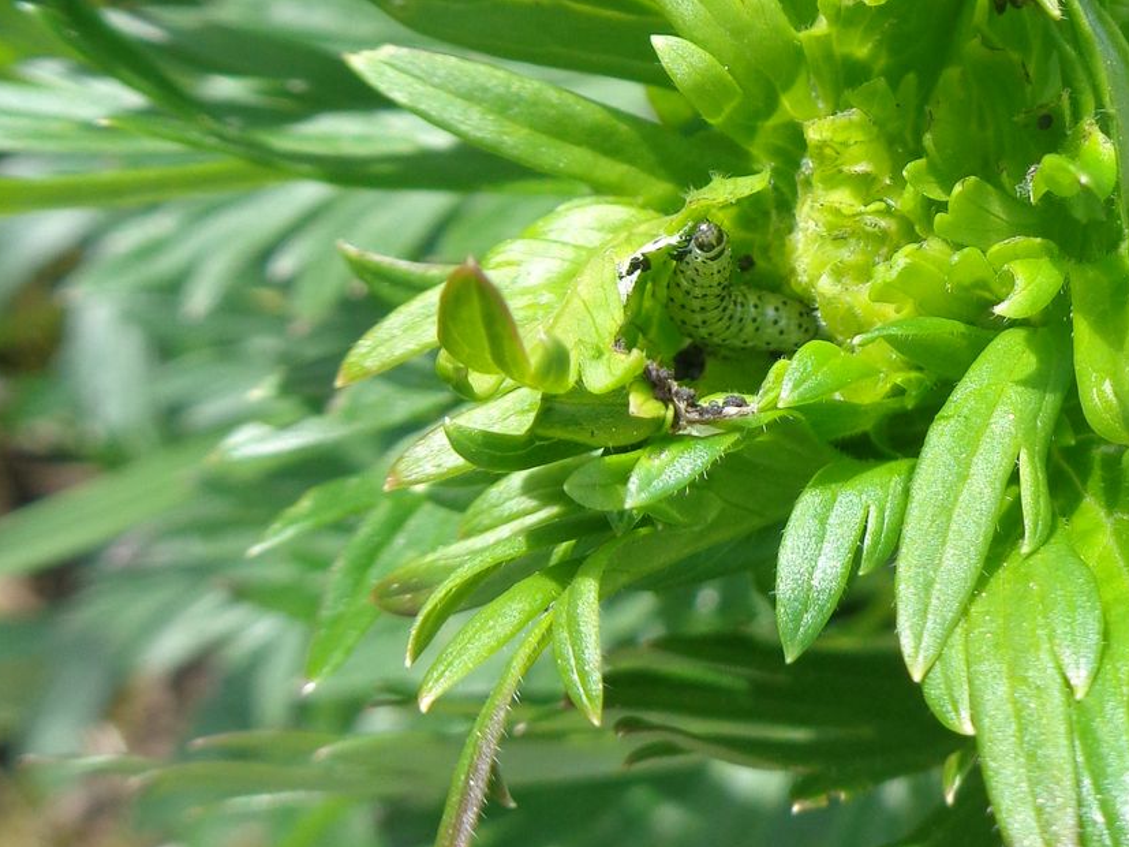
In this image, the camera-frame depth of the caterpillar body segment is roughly 7.2 inches.
